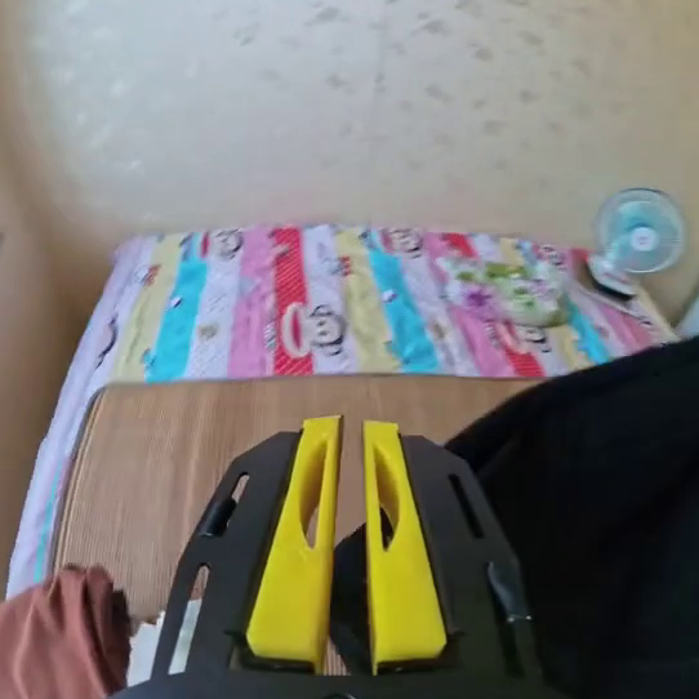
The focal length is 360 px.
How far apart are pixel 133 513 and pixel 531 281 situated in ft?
3.700

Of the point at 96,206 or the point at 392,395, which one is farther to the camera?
the point at 96,206

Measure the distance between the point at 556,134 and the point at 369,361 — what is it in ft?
3.374

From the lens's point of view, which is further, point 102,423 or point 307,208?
point 307,208

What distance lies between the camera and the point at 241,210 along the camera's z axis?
1.188m

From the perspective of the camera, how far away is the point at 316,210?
1.216 meters

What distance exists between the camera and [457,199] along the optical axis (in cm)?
120.3

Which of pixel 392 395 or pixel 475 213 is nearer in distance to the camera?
pixel 392 395

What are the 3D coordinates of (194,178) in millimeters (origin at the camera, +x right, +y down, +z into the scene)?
(-497, -577, 1091)

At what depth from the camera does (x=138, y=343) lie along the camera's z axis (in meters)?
0.842

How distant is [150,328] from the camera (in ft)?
2.894

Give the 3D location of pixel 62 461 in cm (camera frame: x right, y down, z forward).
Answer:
(-60.3, 19.8, 59.6)

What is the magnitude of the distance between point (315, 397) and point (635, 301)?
4.054 feet

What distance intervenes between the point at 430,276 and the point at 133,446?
2.995ft

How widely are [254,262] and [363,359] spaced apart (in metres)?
0.502

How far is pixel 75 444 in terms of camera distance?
62.7 cm

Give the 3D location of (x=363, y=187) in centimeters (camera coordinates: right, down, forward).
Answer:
(4.3, -53.9, 117.0)

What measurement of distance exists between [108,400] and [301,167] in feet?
2.872

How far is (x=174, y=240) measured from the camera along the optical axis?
1184 mm

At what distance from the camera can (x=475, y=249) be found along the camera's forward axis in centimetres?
121.7

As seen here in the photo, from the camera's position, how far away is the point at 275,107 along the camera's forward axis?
0.974m
